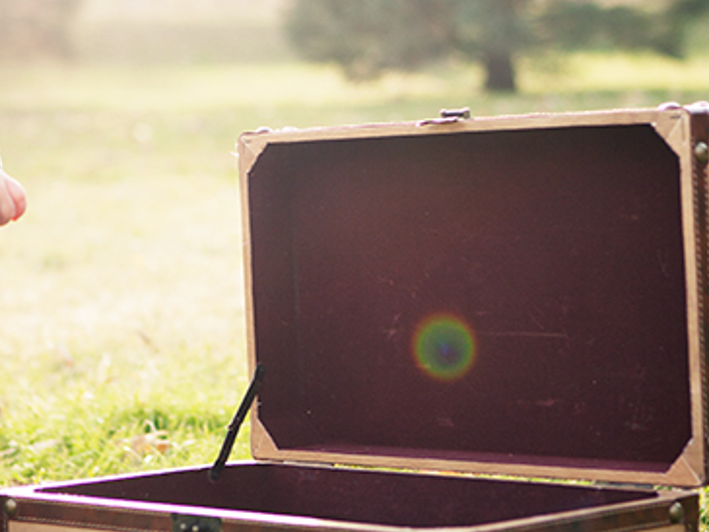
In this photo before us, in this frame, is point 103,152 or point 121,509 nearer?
point 121,509

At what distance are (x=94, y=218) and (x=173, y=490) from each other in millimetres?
5884

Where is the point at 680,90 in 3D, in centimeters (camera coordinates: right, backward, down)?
(427, -1741, -230)

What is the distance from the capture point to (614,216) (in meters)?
2.44

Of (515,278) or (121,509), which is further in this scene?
(515,278)

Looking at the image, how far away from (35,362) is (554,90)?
1419 cm

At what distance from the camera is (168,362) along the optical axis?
4.32m

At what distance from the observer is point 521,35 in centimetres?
1769

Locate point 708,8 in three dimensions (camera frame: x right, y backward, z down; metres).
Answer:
(4.90, -18.38, -3.57)

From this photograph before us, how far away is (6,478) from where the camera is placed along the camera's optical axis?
3277 mm

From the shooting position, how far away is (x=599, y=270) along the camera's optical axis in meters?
2.48

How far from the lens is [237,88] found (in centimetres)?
2304

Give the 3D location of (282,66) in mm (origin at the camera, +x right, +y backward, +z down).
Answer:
(-1565, -28780, -4329)

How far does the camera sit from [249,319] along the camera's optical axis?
265cm

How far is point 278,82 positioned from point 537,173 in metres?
22.0

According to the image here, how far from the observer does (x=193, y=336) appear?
476 centimetres

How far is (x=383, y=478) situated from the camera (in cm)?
261

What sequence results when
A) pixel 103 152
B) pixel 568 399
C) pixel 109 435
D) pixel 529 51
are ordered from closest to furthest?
pixel 568 399 → pixel 109 435 → pixel 103 152 → pixel 529 51

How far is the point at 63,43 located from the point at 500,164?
28032 millimetres

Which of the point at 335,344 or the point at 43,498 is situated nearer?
the point at 43,498

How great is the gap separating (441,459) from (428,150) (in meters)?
0.60

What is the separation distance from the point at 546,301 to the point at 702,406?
1.55 feet

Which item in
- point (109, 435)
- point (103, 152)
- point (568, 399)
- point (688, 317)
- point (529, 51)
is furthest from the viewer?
point (529, 51)
